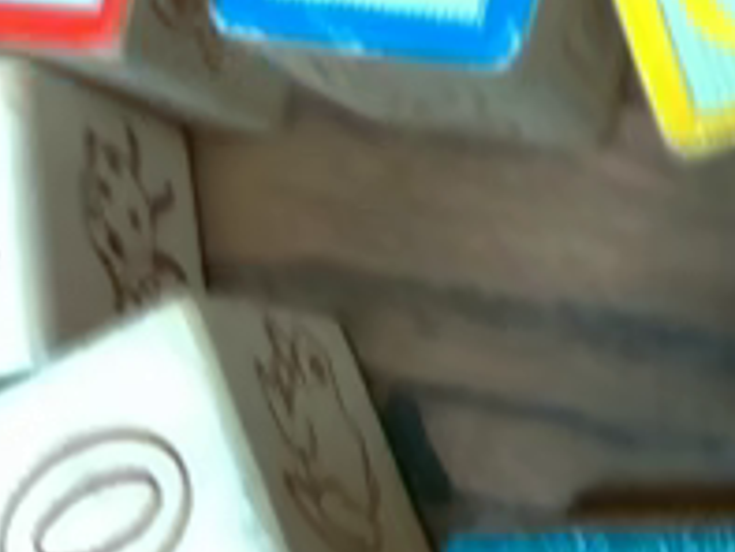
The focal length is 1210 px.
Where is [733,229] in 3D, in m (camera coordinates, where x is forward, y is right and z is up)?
(0.119, 0.037, 0.005)

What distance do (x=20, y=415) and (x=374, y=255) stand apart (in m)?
0.04

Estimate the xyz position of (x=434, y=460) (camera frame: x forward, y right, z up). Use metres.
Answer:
(0.129, 0.008, -0.020)

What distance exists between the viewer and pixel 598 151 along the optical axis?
12.6cm

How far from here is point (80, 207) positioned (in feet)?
0.41

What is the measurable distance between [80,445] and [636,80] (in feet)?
0.21

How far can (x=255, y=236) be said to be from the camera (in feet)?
0.47

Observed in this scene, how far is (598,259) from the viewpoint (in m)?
0.12

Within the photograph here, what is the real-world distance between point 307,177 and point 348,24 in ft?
0.12

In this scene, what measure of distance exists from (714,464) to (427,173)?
0.146 feet

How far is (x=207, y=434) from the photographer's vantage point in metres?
0.11

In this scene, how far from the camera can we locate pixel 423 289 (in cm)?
13.3

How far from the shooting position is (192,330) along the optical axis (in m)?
0.11

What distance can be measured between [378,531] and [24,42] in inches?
2.23

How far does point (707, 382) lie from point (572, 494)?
1.8 cm

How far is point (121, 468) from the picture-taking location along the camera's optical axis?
0.358ft

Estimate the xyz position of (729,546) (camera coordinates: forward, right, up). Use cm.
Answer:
(8.5, 2.6, -2.0)

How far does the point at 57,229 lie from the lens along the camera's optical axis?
121 mm
